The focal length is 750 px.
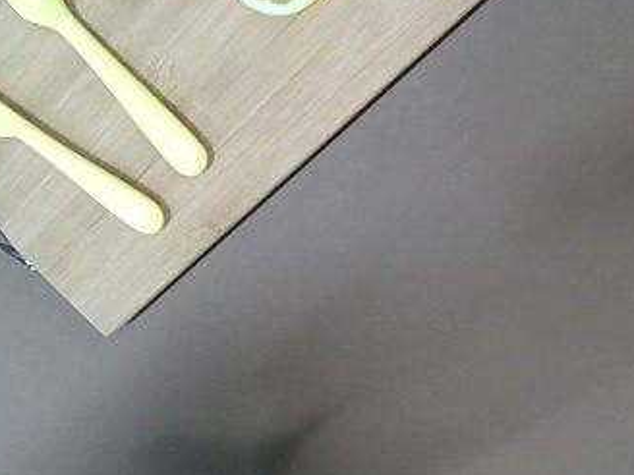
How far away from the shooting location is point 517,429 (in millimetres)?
440

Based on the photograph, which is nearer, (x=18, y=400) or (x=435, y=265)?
(x=435, y=265)

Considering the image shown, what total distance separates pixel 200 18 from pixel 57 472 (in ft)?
1.136

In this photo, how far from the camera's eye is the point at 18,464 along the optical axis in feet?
1.849

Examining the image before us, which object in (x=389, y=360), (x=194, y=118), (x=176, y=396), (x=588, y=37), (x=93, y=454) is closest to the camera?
(x=588, y=37)

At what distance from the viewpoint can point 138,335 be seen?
495 mm

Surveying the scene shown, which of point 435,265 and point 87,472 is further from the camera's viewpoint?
point 87,472

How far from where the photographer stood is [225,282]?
0.464 metres

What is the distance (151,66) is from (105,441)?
0.267 meters

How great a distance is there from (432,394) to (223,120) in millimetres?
201

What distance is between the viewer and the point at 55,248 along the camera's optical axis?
1.547 ft

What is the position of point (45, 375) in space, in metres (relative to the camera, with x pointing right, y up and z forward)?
(-0.182, -0.095, 0.528)

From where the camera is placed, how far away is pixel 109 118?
432 millimetres

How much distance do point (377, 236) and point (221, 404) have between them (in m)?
0.162

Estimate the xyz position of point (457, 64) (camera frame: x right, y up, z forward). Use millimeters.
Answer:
(72, 88, 383)

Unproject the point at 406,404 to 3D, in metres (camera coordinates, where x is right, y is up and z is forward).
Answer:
(0.056, -0.104, 0.456)

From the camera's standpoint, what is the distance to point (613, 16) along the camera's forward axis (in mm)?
353

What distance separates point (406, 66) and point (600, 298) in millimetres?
164

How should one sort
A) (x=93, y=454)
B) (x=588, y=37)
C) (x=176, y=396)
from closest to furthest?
(x=588, y=37)
(x=176, y=396)
(x=93, y=454)

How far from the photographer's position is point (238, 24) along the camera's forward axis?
0.396 metres

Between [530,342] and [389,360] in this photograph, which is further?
[389,360]

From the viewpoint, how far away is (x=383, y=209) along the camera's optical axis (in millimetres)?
419

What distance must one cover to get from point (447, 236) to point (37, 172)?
0.238 meters
